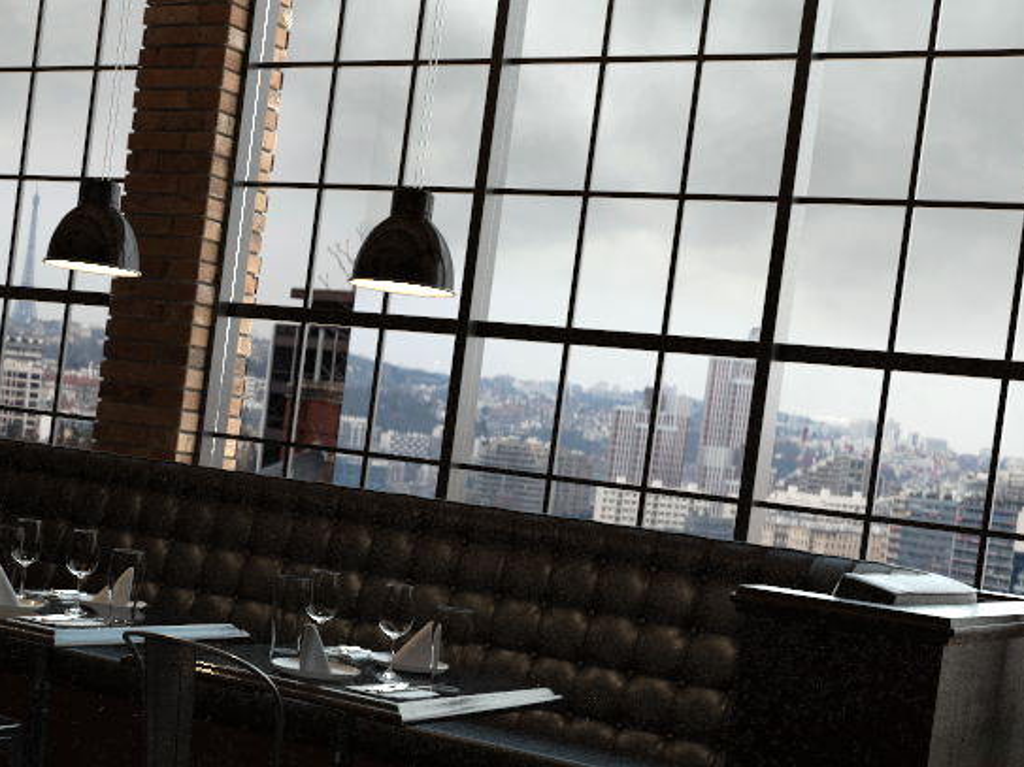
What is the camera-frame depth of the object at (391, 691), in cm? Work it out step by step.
Edges: (344, 687), (439, 694)
Real size across the view ≈ 23.8 cm
Size in the image = sqrt((439 - 344)^2 + (694 - 687)^2) = 95 px
Focal length ≈ 1670 px
Distance from the camera = focal length * real size / size in the image = 1670 * 23.8 / 95 = 418.4 cm
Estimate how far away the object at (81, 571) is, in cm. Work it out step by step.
Edges: (76, 527), (76, 610)
Real size across the view ≈ 24.6 cm
Size in the image = 610 - 527 = 83 px
Distance from the camera = focal length * real size / size in the image = 1670 * 24.6 / 83 = 495.0 cm
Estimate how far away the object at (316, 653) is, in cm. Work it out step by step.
Edges: (301, 626), (355, 678)
Real size across the view ≈ 19.2 cm
Size in the image = sqrt((355 - 301)^2 + (678 - 626)^2) = 75 px
Distance from the camera = focal length * real size / size in the image = 1670 * 19.2 / 75 = 427.5 cm
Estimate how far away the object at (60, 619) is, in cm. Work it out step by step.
Edges: (13, 620), (107, 620)
Real size across the view ≈ 26.4 cm
Size in the image = 107 - 13 = 94 px
Distance from the camera = focal length * real size / size in the image = 1670 * 26.4 / 94 = 469.0 cm
